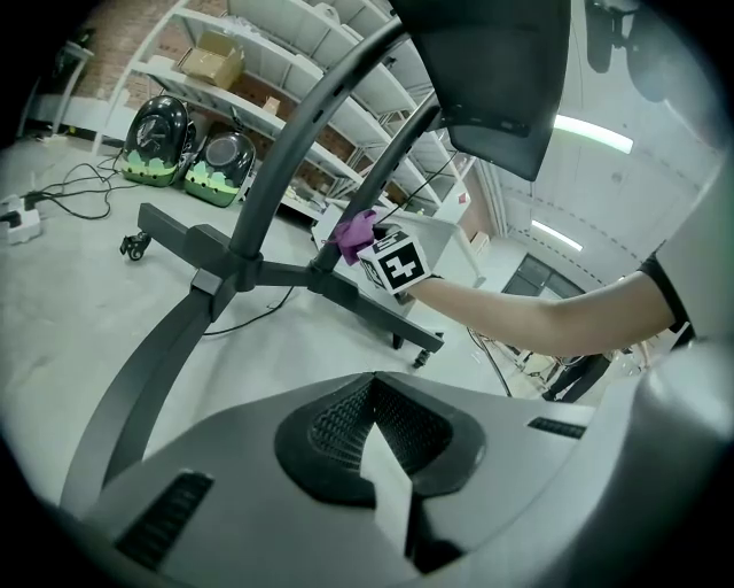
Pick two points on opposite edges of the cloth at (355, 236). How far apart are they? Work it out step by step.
Physical span: about 9.1 cm
Edge pixels: (339, 249), (374, 223)
Apparent span = sqrt((374 - 339)^2 + (249 - 223)^2) = 44 px
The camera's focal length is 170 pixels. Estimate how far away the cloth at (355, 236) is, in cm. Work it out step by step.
Distance from the camera = focal length * physical span / apparent span = 170 * 9.1 / 44 = 35.2 cm
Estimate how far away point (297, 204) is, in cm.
115.1
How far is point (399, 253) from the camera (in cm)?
22.0
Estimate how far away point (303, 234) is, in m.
1.197
